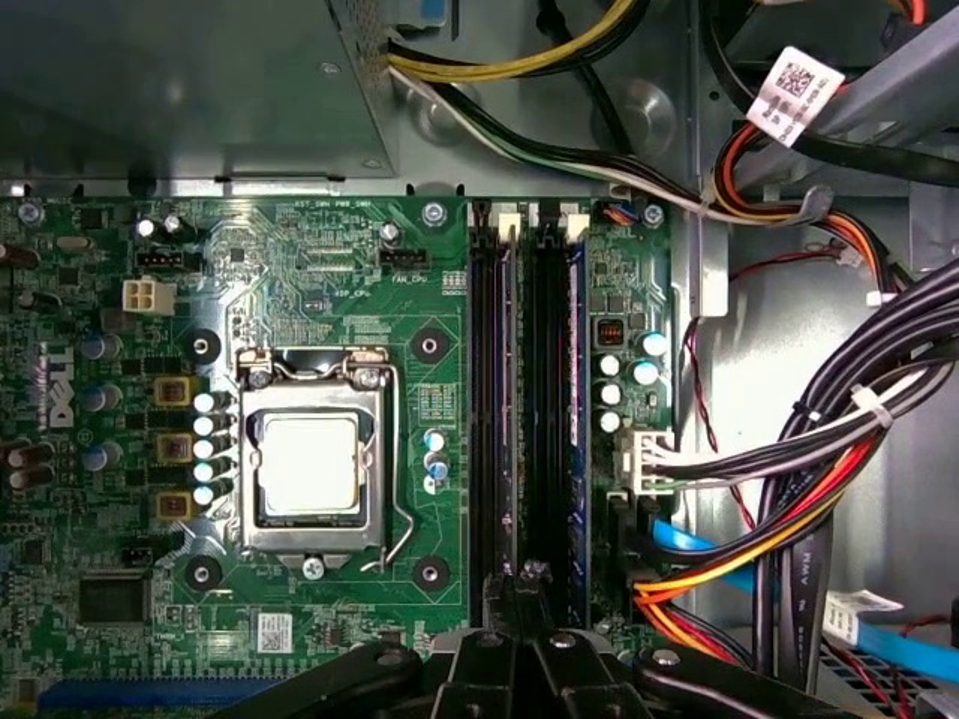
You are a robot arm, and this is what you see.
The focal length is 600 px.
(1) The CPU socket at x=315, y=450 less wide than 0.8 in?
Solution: No
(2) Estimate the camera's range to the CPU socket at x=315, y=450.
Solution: Roughly 7.5 in.
